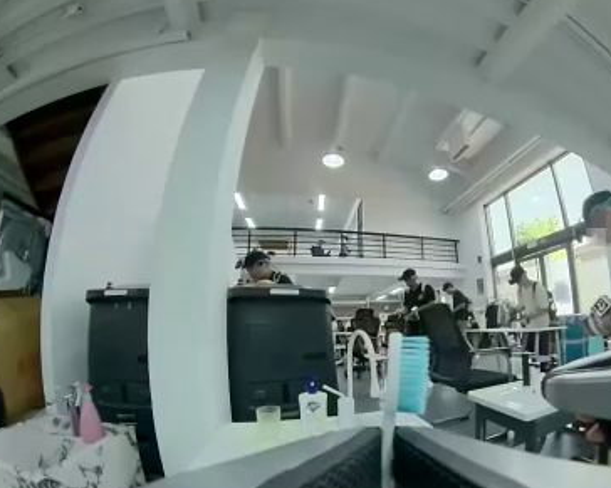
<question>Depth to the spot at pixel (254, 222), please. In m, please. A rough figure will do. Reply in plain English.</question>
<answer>The spot at pixel (254, 222) lies at roughly 7.09 metres from the camera.</answer>
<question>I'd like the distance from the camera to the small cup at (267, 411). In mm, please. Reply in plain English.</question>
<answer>The camera is separated from the small cup at (267, 411) by 725 millimetres.</answer>
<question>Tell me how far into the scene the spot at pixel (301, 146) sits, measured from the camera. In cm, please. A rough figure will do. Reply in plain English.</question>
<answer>The camera is separated from the spot at pixel (301, 146) by 688 centimetres.</answer>
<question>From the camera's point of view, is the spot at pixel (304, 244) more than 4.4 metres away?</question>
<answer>yes</answer>
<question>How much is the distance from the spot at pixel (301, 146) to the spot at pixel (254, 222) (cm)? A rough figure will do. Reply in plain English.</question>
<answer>The distance separating the spot at pixel (301, 146) and the spot at pixel (254, 222) is roughly 233 centimetres.</answer>
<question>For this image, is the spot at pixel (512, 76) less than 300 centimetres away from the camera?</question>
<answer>yes</answer>
